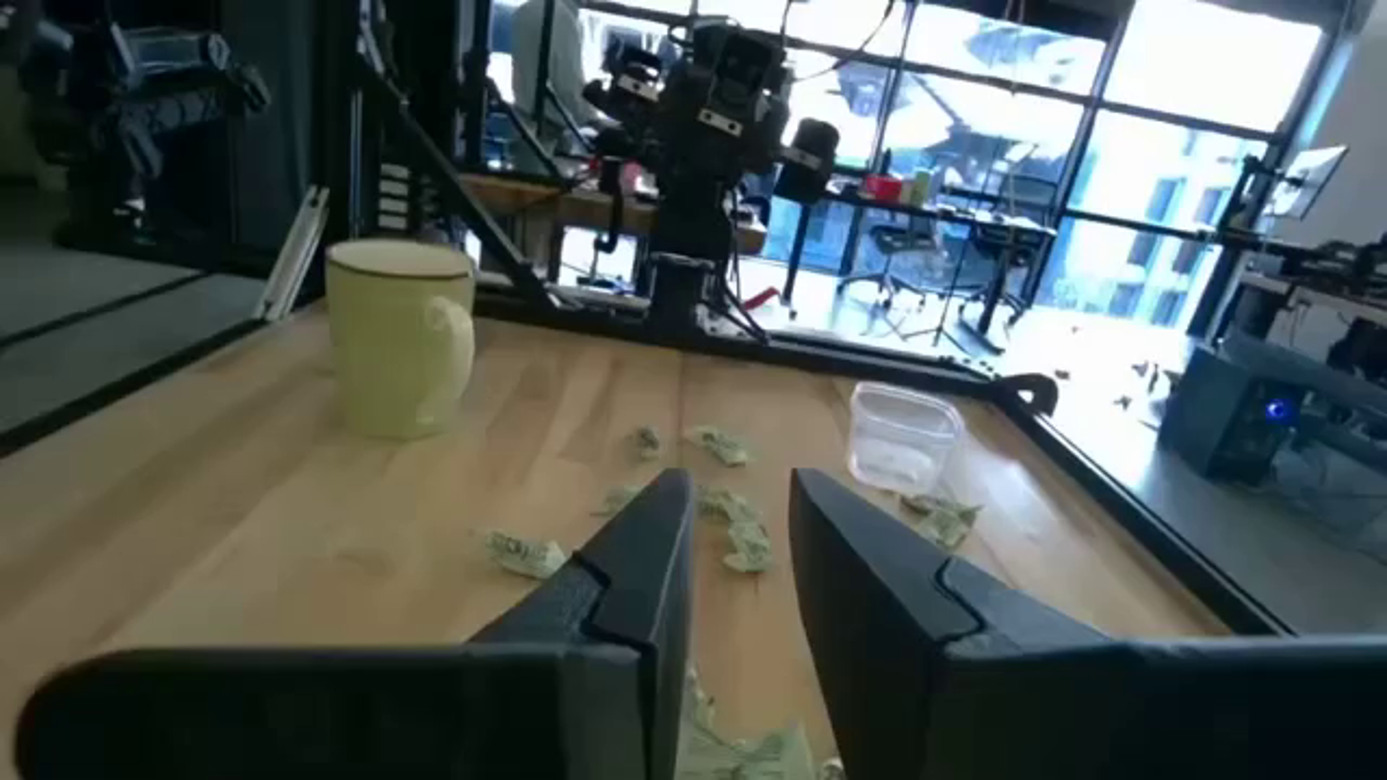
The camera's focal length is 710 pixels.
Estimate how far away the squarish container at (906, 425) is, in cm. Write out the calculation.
Physical size ≈ 7.2 cm
Opposite edges: (853, 428), (950, 453)
Size in pixels = √((950 - 853)² + (453 - 428)²) = 100 px
Depth = focal length × physical size / size in pixels = 710 × 7.2 / 100 = 51.1 cm
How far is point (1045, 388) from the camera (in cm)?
77.0
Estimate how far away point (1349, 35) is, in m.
3.639
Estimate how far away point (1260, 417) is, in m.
3.003
